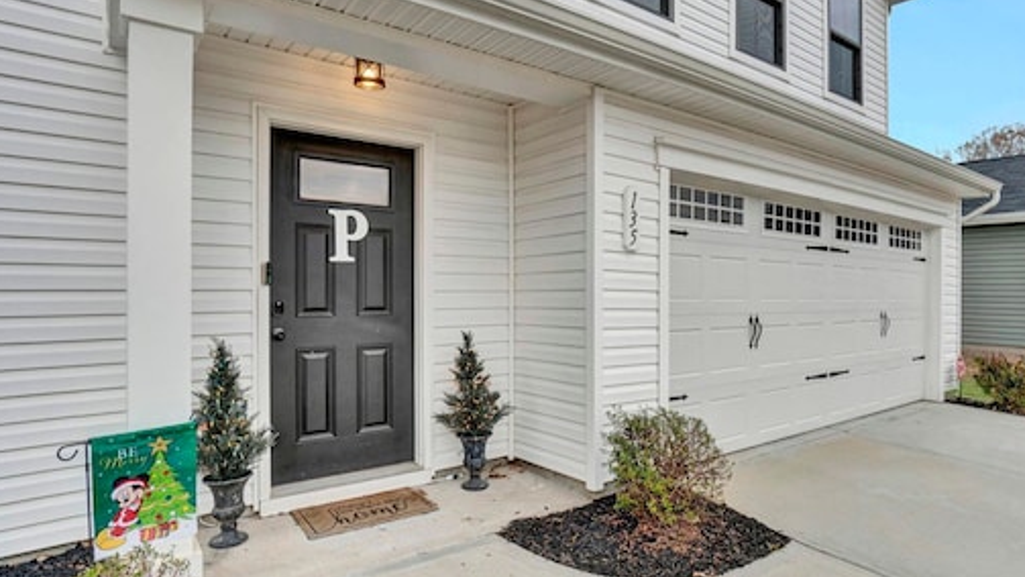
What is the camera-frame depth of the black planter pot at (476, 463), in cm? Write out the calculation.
Edge pixels: (474, 434), (472, 491)
Physical size across the view ≈ 38.6 cm
Apparent size = sqrt((474 - 472)^2 + (491 - 434)^2) = 57 px
Focal length ≈ 600 px
Depth = focal length * physical size / apparent size = 600 * 38.6 / 57 = 406.3 cm
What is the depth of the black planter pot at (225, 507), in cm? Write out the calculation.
Edge pixels: (228, 479), (232, 547)
Physical size across the view ≈ 35.1 cm
Apparent size = sqrt((232 - 228)^2 + (547 - 479)^2) = 68 px
Depth = focal length * physical size / apparent size = 600 * 35.1 / 68 = 309.7 cm
